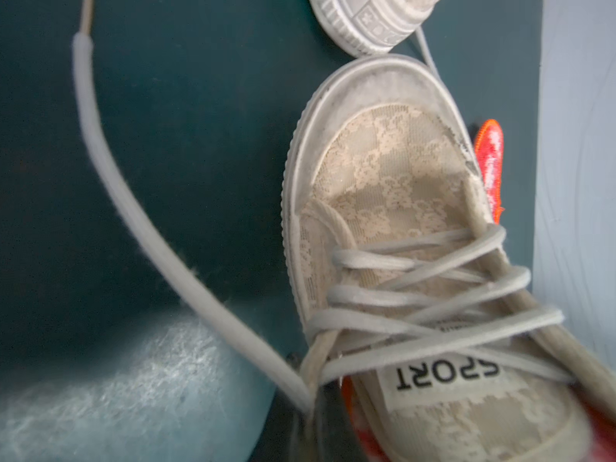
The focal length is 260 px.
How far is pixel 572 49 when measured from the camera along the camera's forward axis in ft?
1.340

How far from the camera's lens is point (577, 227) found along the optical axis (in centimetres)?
44.1

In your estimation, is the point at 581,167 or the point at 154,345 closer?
the point at 154,345

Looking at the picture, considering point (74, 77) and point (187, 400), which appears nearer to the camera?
point (74, 77)

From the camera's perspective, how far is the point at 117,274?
4.18 inches

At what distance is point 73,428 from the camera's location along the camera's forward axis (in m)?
0.102

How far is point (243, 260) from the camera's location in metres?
0.137

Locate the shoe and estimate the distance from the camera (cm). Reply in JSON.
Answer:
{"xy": [400, 223], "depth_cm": 12.2}

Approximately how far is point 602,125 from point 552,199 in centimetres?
11.9

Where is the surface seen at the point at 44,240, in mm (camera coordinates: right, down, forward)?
(-95, 3, 93)

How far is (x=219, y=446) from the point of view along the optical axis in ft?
0.450

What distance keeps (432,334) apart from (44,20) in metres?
0.167

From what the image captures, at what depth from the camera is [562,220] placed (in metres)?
0.452

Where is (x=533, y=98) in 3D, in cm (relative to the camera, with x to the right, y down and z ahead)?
(34.1, -18.8, 38.9)

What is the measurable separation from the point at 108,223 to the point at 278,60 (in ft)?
0.367

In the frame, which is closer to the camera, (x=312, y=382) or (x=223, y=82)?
(x=312, y=382)

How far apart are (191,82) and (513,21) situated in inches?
16.74

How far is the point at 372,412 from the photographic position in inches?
3.32
